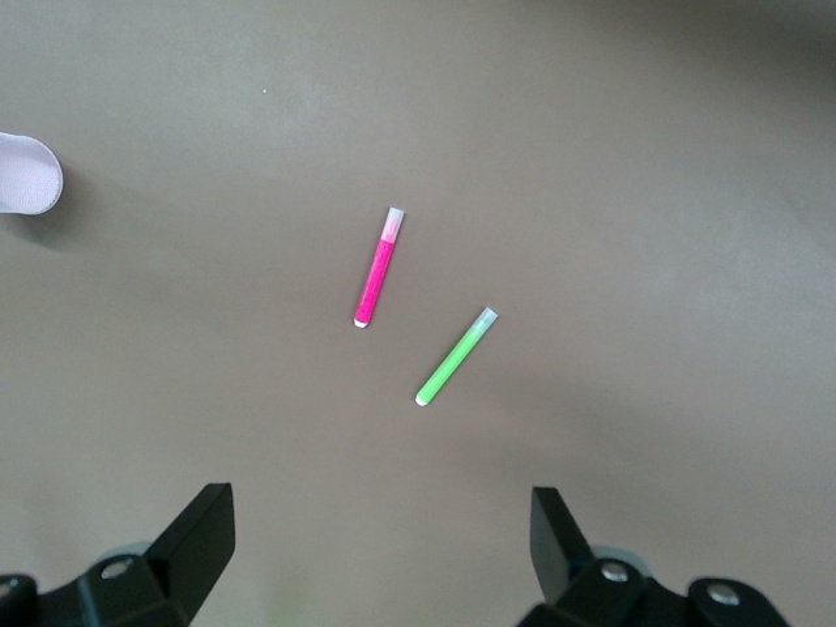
> If the robot's rightward approach in the camera view was meant to end in line with the light green pen near (x=456, y=355), which error did it make, overshot or stopped short?
stopped short
> If the gripper must move toward the light green pen near (x=456, y=355), should it shift right or left in the camera image?
right
